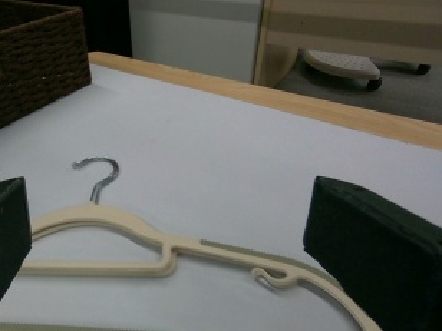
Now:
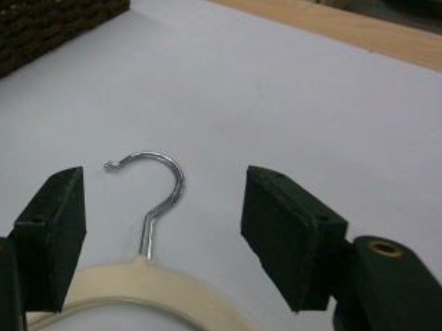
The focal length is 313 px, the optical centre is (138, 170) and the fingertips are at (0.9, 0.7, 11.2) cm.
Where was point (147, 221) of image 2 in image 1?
[96, 187]
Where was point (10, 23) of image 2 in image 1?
[14, 91]
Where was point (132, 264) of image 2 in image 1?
[86, 204]
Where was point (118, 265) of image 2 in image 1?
[78, 206]
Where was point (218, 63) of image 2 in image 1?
[145, 110]
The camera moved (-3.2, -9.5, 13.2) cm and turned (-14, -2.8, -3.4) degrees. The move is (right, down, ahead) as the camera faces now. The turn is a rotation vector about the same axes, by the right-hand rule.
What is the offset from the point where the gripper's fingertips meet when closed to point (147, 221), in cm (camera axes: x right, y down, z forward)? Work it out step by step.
Same point in image 1: (96, 187)
Lens distortion: small
Without the rotation = (96, 187) rotated by (14, 2.8, 3.4) degrees = (112, 108)
Disparity in y = 108 - 221 = -113 px
Pixels from centre = 108 - 170 = -62 px
Depth = (focal length * move down - pixels from centre * move ahead) / disparity = (313 * (-9.5) - (-62) * 13.2) / (-113) = (-2973.5 - (-818.4)) / (-113) = -2155.1 / (-113) = 19.1 cm
Right of the camera = (x - centre x) * depth / focal length = (147 - 138) * 19.1 / 313 = 0.5 cm
Down from the camera = (y - centre y) * depth / focal length = (221 - 170) * 19.1 / 313 = 3.1 cm
From the fingertips = (right, down, depth) - fingertips = (0.5, 3.1, 19.1) - (0.9, 0.7, 11.2) = (-0.4, 2.4, 7.9) cm
Would the fingertips close on that exact spot? no
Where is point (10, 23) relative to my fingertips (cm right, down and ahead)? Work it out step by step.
Same point in image 1: (14, 91)
Lens distortion: small
Without the rotation = (14, 91) rotated by (14, 2.8, 3.4) degrees = (28, -3)
Disparity in y = -3 - 23 = -26 px
Pixels from centre = -3 - 170 = -173 px
Depth = (focal length * move down - pixels from centre * move ahead) / disparity = (313 * (-9.5) - (-173) * 13.2) / (-26) = (-2973.5 - (-2283.6)) / (-26) = -689.9 / (-26) = 26.5 cm
Right of the camera = (x - centre x) * depth / focal length = (10 - 138) * 26.5 / 313 = -10.8 cm
Down from the camera = (y - centre y) * depth / focal length = (23 - 170) * 26.5 / 313 = -12.4 cm
From the fingertips = (right, down, depth) - fingertips = (-10.8, -12.4, 26.5) - (0.9, 0.7, 11.2) = (-11.7, -13.1, 15.3) cm
Would the fingertips close on that exact spot? no
